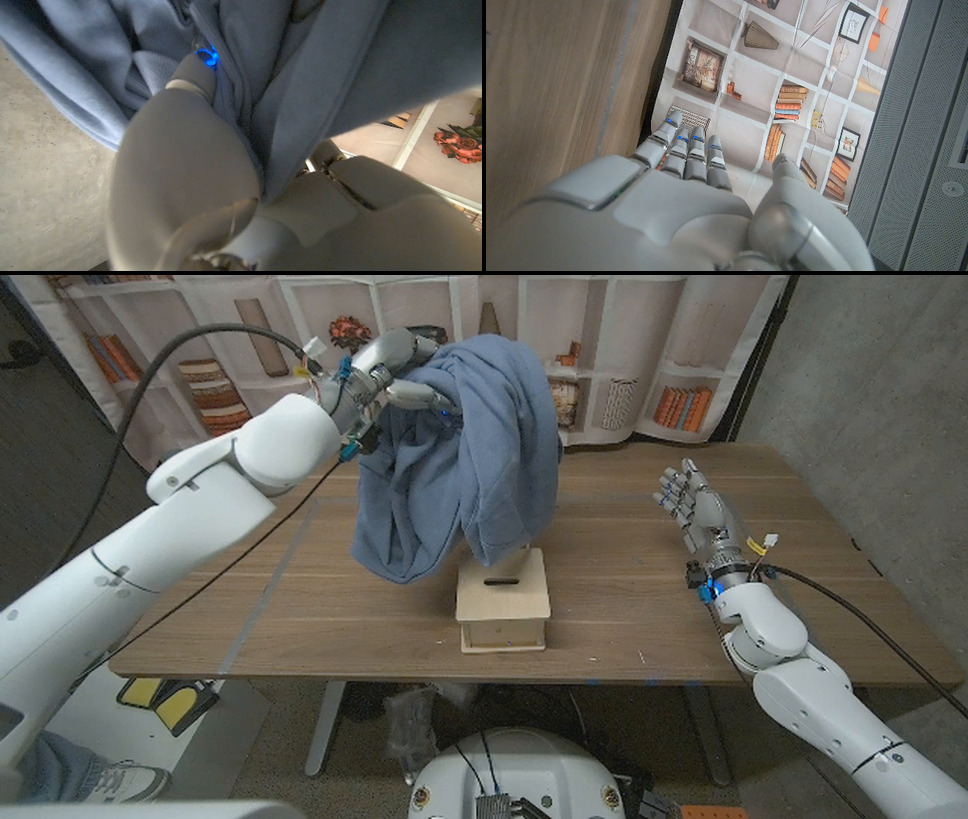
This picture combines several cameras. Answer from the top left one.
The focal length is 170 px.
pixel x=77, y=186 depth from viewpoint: 84.2 cm
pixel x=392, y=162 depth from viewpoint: 39.3 cm
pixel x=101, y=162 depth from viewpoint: 88.1 cm
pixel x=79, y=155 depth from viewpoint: 80.2 cm
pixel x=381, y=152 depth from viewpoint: 40.4 cm
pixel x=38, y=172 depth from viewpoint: 71.3 cm
